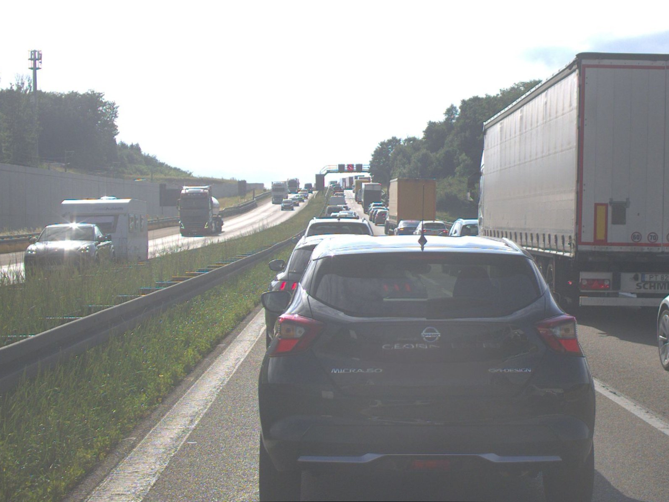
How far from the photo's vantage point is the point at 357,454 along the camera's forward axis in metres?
6.98

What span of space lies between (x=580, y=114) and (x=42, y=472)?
14108 mm

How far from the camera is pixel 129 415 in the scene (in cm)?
1070

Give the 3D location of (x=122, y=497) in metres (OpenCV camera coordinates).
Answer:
(-1.20, 1.38, 8.14)

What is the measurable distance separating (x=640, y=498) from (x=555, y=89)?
17320 millimetres

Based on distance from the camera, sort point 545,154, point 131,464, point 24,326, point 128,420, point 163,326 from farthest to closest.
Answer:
1. point 545,154
2. point 163,326
3. point 128,420
4. point 24,326
5. point 131,464

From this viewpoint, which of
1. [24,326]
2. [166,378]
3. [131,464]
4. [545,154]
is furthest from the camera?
[545,154]

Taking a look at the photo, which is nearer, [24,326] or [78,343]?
[24,326]

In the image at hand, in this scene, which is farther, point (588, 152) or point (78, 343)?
point (588, 152)

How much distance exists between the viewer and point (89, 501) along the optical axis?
319 inches

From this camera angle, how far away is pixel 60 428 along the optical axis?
879 cm

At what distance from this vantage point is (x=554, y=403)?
7189 mm

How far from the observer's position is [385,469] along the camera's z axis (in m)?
7.01

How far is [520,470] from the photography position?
273 inches

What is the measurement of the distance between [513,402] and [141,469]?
2.78 m

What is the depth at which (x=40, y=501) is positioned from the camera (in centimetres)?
759

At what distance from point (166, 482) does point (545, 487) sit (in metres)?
2.44

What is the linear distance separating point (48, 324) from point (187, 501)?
4283 mm

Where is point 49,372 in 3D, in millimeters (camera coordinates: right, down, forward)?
(-1806, 766, 9127)

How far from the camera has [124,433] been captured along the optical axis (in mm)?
10145

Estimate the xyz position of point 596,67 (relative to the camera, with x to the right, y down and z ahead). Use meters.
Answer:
(3.81, -2.63, 20.71)

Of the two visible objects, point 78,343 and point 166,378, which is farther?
point 166,378

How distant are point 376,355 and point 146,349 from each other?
5860mm
